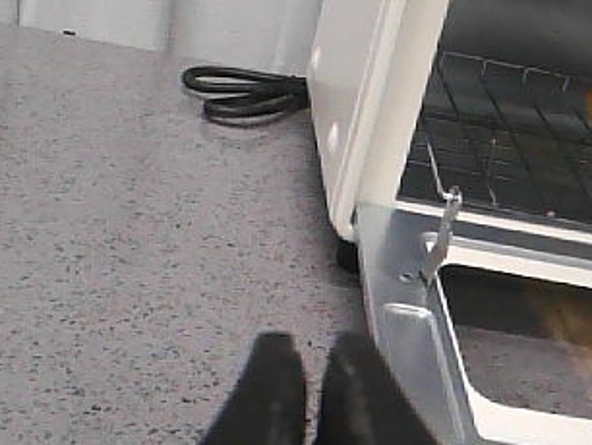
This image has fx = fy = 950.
Operator: I want to know how far the surface at <240, 86> is from the camera. Give it in inches. Tell me briefly.
Robot: The depth at the surface at <240, 86> is 24.5 inches.
Operator: Checking: how far is the surface at <240, 86> from the surface at <473, 64>, in inches? Use a full sentence.
Robot: Between the surface at <240, 86> and the surface at <473, 64>, the distance is 6.0 inches.
Operator: How far apart, point to point, are the surface at <236, 347> and the surface at <341, 385>, in inches? Use a full sentence.
Robot: The segment joining the surface at <236, 347> and the surface at <341, 385> has a length of 11.5 inches.
Operator: Please determine how far apart the surface at <194, 51> and the surface at <18, 438> are. Give it in inches. Use a full sentence.
Robot: The estimated distance from the surface at <18, 438> to the surface at <194, 51> is 17.0 inches.
Operator: distance from camera to the surface at <473, 64>, in inches? Use a full sentence.
Robot: The estimated depth of the surface at <473, 64> from the camera is 23.5 inches.
